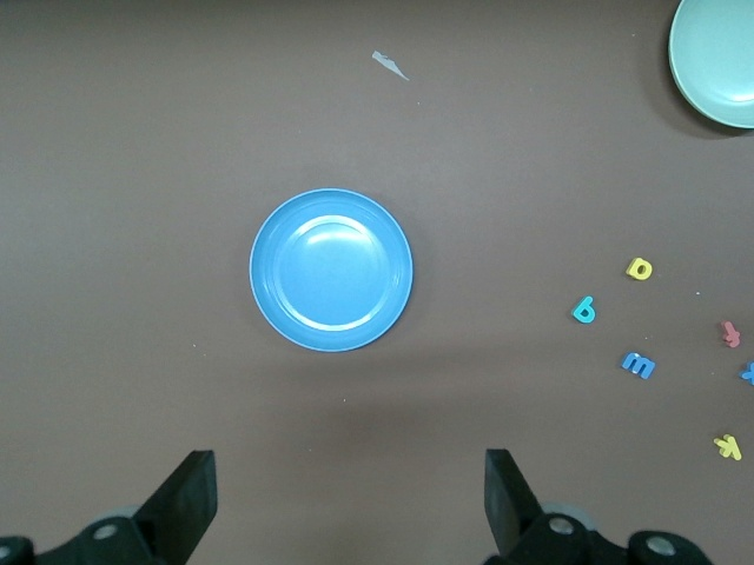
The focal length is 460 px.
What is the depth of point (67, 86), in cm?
56.6
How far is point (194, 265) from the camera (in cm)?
57.9
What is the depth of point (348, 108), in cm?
55.9
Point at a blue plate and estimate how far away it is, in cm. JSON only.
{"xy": [331, 267], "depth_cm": 56.8}
